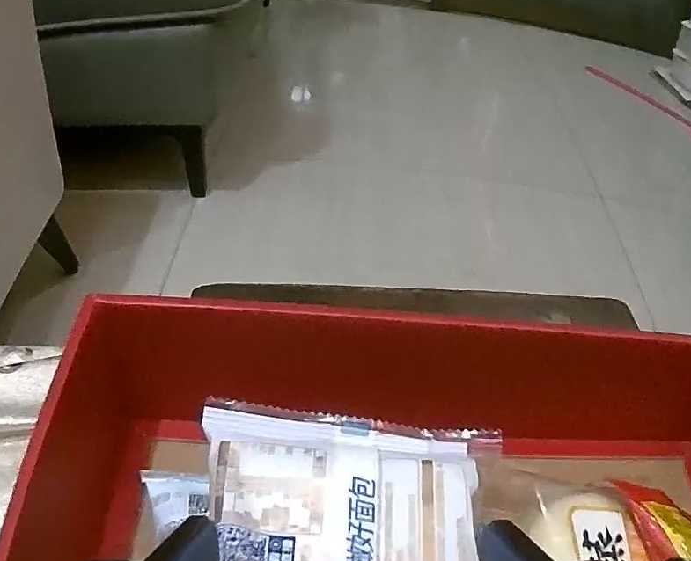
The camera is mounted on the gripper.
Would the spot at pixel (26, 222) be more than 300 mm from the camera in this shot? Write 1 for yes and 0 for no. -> 1
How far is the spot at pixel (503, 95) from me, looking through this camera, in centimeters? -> 121.9 cm
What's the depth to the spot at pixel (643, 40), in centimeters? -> 159.0 cm
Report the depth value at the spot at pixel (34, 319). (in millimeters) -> 674 mm
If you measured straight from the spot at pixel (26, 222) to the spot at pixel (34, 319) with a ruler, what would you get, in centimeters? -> 13.9 cm
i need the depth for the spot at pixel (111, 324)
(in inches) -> 9.0 in
